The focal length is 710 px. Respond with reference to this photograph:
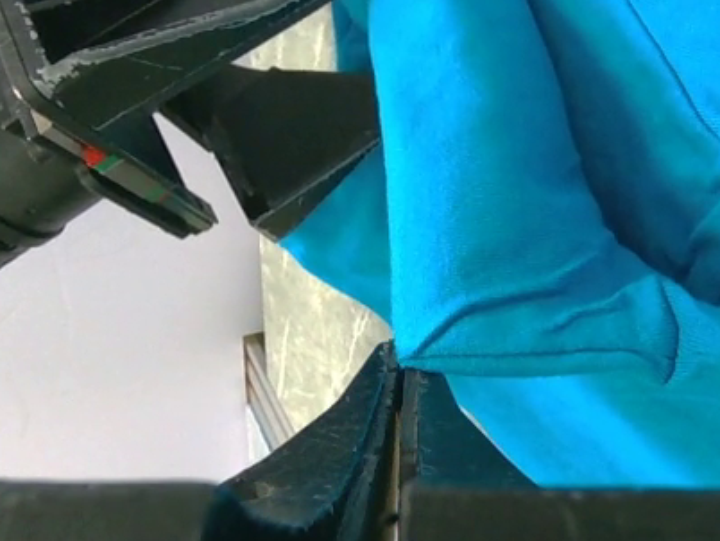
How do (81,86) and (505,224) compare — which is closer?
(505,224)

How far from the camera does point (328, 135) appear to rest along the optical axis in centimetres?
25.4

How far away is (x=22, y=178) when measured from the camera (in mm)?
227

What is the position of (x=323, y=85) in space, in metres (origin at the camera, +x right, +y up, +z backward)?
(-0.013, 0.067, -0.259)

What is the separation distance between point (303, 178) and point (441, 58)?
0.102 m

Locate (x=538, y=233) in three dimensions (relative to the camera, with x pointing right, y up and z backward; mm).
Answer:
(35, 7, -137)

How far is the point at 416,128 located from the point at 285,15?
52mm

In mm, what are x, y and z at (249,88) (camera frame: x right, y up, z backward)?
(-40, 68, -268)

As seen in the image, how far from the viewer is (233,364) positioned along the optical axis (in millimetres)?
646

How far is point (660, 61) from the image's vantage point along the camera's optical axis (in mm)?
142

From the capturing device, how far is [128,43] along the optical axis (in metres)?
0.172

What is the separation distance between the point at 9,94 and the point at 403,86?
0.356 ft

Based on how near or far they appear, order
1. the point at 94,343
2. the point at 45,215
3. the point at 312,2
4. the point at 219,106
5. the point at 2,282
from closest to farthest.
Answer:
the point at 312,2, the point at 45,215, the point at 219,106, the point at 2,282, the point at 94,343

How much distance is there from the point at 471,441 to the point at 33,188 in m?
0.187

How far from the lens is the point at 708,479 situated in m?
0.143

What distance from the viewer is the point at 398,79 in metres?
0.167

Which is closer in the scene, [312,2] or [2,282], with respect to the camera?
[312,2]

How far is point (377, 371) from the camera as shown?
0.406 feet

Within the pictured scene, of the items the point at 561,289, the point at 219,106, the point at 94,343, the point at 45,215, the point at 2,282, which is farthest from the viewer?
the point at 94,343

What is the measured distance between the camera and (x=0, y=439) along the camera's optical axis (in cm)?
59.1

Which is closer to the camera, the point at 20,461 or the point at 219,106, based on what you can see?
the point at 219,106

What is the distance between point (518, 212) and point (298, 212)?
5.22 inches

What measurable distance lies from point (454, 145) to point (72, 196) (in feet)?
0.468
